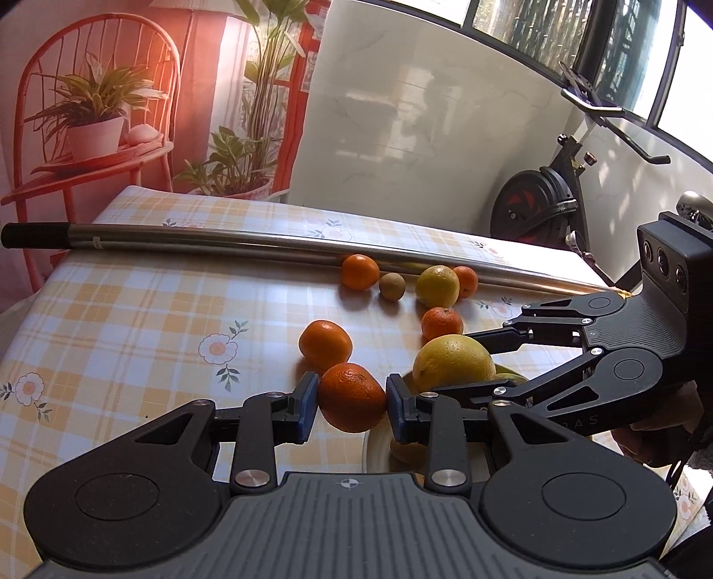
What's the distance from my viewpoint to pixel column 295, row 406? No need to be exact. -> Approximately 11 cm
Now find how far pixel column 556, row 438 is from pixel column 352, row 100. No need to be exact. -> Approximately 138 cm
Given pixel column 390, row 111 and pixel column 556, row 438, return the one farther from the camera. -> Pixel column 390, row 111
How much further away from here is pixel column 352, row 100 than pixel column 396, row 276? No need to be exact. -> Approximately 83 cm
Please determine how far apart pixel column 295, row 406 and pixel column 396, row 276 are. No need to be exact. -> Approximately 25 cm
